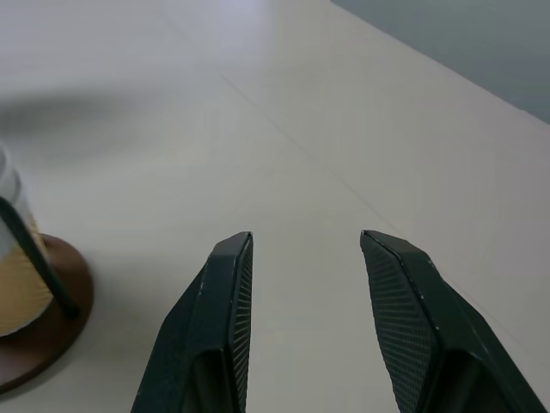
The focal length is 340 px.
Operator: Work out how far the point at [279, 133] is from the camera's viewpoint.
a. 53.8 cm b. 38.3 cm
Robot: b
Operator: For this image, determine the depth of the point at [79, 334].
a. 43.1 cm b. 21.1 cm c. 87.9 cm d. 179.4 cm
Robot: b
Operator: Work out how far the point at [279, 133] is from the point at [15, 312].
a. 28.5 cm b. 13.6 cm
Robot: a
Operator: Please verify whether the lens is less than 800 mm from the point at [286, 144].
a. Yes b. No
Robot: a
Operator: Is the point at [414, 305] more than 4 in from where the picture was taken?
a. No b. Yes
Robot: a
